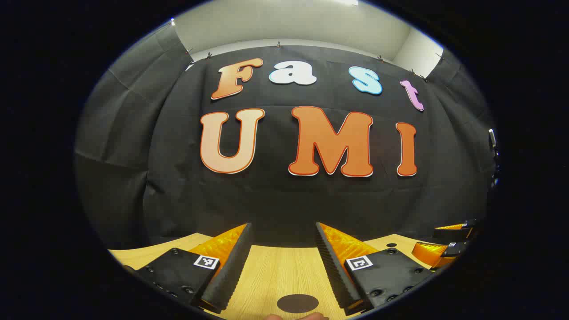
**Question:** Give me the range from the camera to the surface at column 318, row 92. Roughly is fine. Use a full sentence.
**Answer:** The distance between the camera and the surface at column 318, row 92 comes out to 52 cm.

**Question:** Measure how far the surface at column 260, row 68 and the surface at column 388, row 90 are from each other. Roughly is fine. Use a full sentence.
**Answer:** As the crow flies, the surface at column 260, row 68 to the surface at column 388, row 90 is 64 cm.

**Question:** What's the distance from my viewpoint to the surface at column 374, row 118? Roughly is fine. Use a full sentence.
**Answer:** The distance between the camera and the surface at column 374, row 118 comes out to 52 cm.

